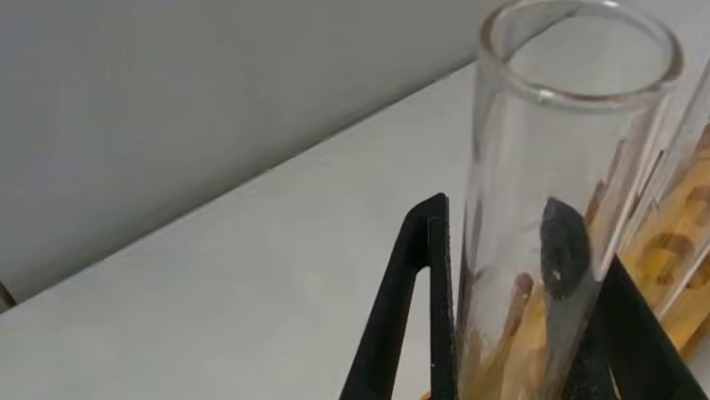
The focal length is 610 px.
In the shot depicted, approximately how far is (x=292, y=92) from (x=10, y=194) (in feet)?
0.454

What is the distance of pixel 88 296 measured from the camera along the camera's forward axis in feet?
0.924

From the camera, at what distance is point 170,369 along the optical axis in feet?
0.827

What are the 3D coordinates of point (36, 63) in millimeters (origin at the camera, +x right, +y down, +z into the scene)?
(-117, -51, 249)

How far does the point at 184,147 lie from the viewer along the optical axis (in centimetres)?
31.2

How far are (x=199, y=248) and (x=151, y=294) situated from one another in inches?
1.19

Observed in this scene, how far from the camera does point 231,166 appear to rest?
338 millimetres

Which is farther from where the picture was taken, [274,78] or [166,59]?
[274,78]

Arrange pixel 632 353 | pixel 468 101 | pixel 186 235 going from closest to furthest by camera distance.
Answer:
pixel 632 353 < pixel 186 235 < pixel 468 101

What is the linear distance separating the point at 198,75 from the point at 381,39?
113 mm

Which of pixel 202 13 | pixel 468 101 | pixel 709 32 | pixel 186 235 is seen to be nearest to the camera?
pixel 202 13

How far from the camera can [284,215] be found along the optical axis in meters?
0.310

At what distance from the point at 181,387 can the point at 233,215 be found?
94mm

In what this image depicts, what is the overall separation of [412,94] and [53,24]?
19.8 cm

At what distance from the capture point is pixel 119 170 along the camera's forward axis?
0.296 meters

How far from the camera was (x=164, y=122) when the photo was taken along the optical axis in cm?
29.8

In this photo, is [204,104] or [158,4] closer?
[158,4]

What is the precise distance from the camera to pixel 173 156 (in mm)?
311

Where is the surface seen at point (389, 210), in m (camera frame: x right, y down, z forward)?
(0.019, 0.005, 0.308)

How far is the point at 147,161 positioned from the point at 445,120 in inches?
6.40

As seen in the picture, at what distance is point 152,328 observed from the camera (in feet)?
0.877

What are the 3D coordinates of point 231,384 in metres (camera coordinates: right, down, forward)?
(-0.048, 0.073, 0.245)

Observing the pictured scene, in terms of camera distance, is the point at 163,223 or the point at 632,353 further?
the point at 163,223
